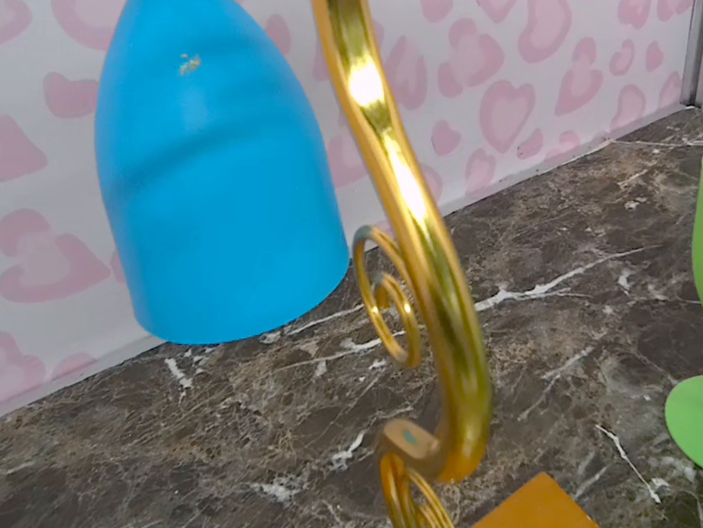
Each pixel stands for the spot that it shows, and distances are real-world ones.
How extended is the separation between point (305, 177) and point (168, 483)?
28.2 centimetres

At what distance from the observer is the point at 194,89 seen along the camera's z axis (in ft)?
0.556

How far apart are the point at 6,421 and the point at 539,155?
1.767 feet

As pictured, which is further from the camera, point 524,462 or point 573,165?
point 573,165

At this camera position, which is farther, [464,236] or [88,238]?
[464,236]

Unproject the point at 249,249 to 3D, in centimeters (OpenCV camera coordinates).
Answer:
(-2.9, -0.5, 18.4)

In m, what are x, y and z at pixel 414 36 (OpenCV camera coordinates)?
(0.058, -0.191, 0.532)

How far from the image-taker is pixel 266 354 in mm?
480

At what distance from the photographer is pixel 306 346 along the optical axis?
0.479 m

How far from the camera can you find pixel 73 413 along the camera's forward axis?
46.8 cm

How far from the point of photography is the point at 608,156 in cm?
62.2

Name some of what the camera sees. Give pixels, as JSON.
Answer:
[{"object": "blue wine glass", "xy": [213, 162]}]

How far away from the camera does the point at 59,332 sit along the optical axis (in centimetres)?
51.1

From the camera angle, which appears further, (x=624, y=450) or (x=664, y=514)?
(x=624, y=450)

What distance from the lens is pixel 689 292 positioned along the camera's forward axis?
45.1cm

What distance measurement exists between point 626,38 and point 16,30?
582 mm

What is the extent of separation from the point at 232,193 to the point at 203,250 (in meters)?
0.018

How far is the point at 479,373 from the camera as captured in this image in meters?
0.097
